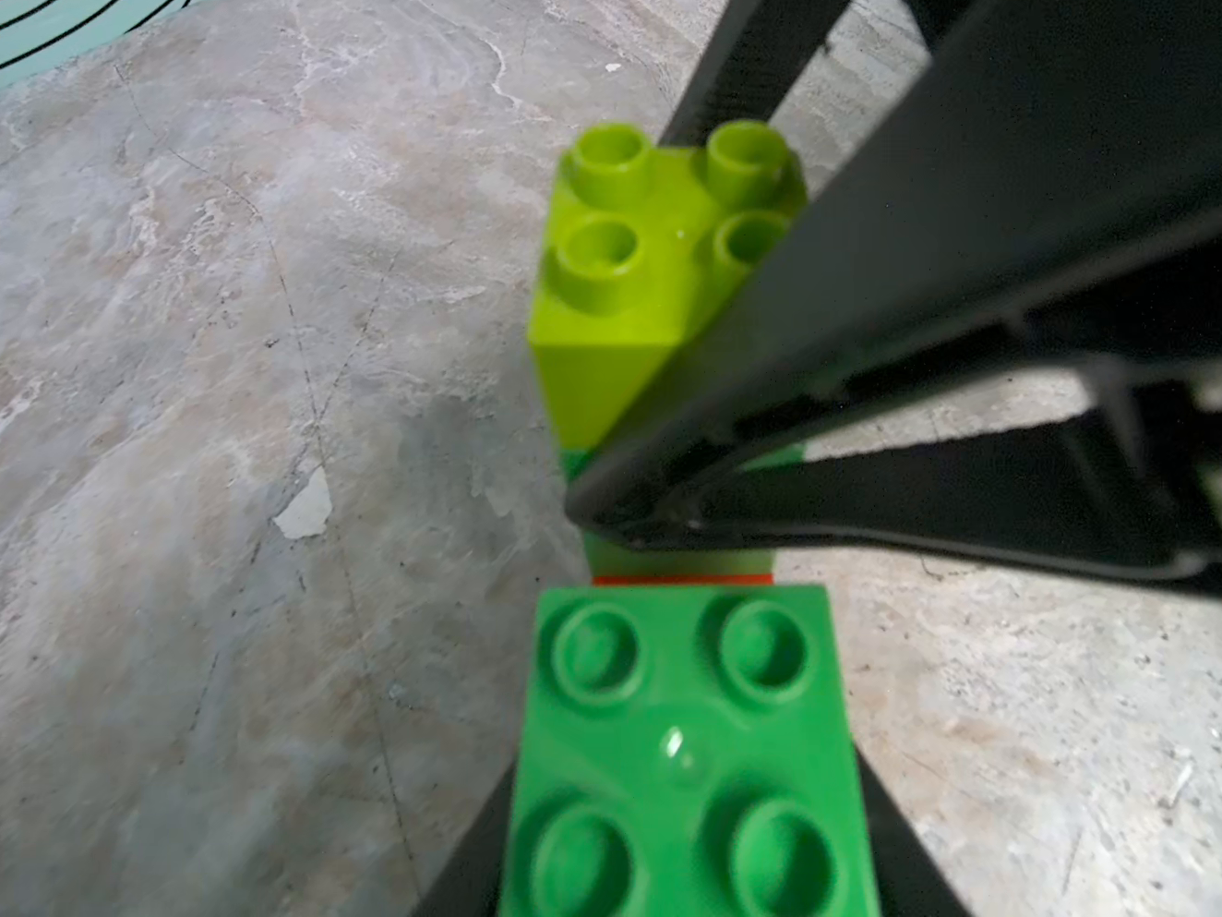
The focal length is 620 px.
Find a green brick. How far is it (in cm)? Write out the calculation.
Position in the image: (687, 791)
Endpoints: (521, 751), (853, 751)
Span in pixels = 853 - 521 = 332 px
Real span ~ 3.1 cm
Depth = focal length * real span / span in pixels = 620 * 3.1 / 332 = 5.8 cm
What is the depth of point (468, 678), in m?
0.154
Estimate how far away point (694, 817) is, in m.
0.055
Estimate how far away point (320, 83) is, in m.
0.317
